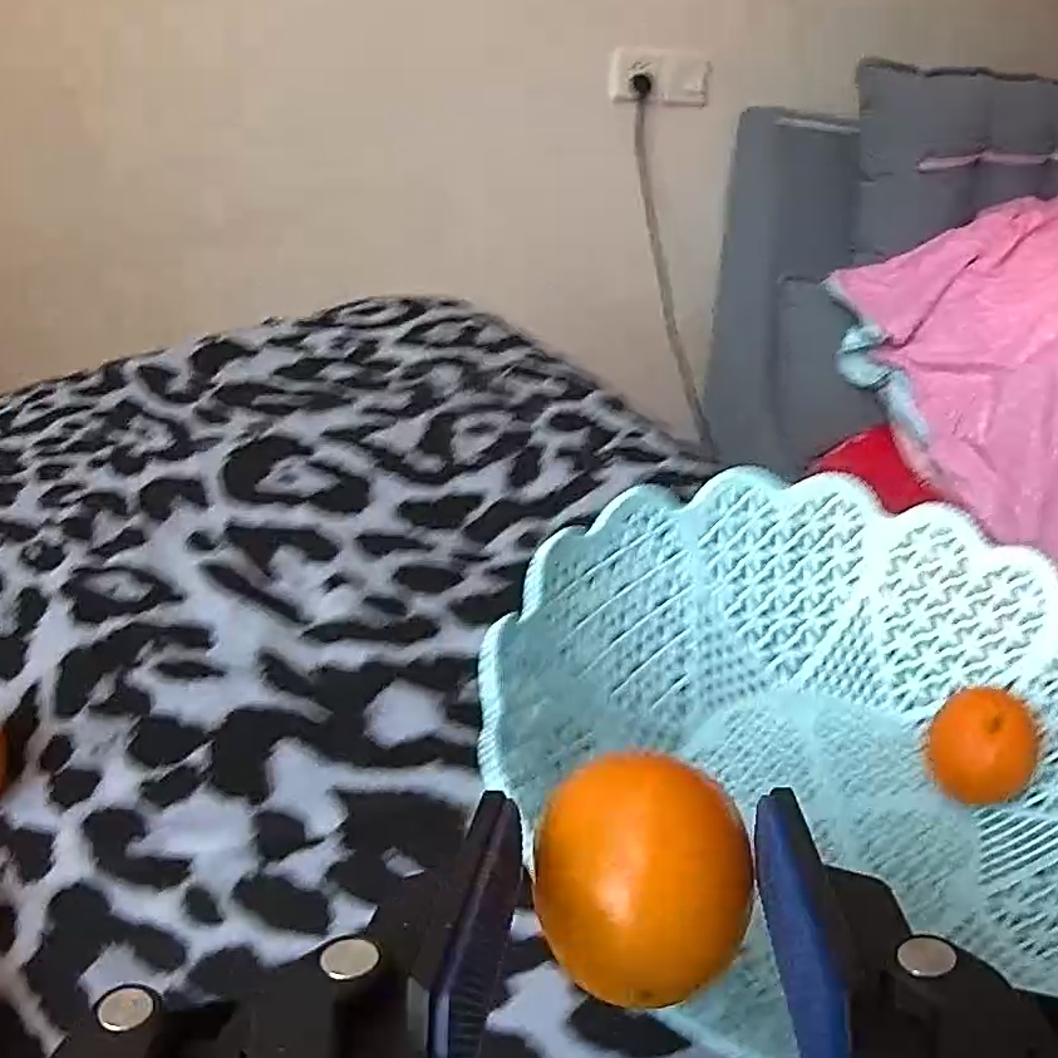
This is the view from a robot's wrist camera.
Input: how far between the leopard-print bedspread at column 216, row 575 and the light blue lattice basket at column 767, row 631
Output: Straight line: 21.5 centimeters.
